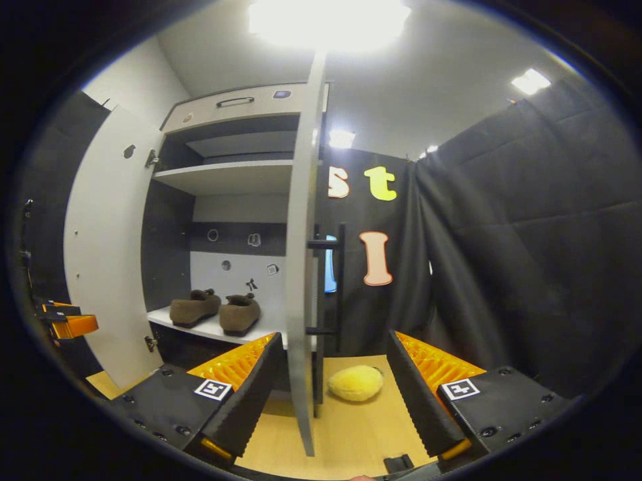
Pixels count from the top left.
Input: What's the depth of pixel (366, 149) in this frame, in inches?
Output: About 51.7 inches from the camera.
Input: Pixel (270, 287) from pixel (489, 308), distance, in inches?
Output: Close to 33.2 inches.
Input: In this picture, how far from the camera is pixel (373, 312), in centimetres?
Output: About 101.9 centimetres from the camera.
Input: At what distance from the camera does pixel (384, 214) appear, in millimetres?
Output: Estimated at 1155 millimetres.
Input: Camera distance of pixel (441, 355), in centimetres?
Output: 9.2 centimetres.
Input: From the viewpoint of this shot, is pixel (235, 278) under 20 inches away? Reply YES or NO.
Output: NO.
